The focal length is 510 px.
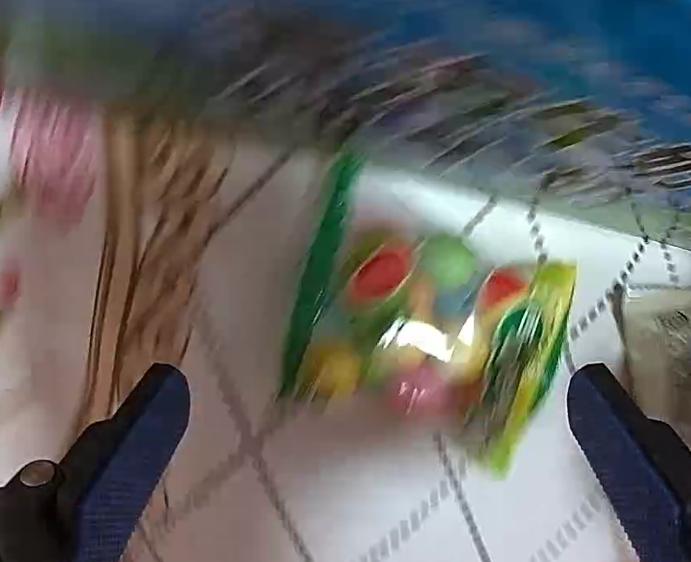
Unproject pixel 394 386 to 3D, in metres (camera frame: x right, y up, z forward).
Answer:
(0.014, -0.030, 0.140)

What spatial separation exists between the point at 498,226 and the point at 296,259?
0.06 m

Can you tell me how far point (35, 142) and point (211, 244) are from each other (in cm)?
7.0

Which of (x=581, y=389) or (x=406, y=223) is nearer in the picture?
(x=581, y=389)

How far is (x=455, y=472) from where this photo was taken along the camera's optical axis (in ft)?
0.51

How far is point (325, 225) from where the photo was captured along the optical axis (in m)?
0.14

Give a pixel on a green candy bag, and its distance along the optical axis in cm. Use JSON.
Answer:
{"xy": [430, 332], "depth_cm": 13.9}

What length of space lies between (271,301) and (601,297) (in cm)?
10.9

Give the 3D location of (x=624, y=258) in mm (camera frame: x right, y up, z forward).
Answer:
(98, 6, 159)

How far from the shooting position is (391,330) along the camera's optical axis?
0.14 m

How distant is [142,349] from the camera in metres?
0.14

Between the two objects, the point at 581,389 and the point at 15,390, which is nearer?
the point at 581,389

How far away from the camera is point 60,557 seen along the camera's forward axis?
5.4 cm

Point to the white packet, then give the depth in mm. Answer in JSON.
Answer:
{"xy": [684, 324], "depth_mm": 151}

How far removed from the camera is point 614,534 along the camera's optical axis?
0.17 metres

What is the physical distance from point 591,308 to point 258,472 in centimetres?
12.0

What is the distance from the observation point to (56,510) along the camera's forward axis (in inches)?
2.56

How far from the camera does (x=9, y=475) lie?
5.39 inches
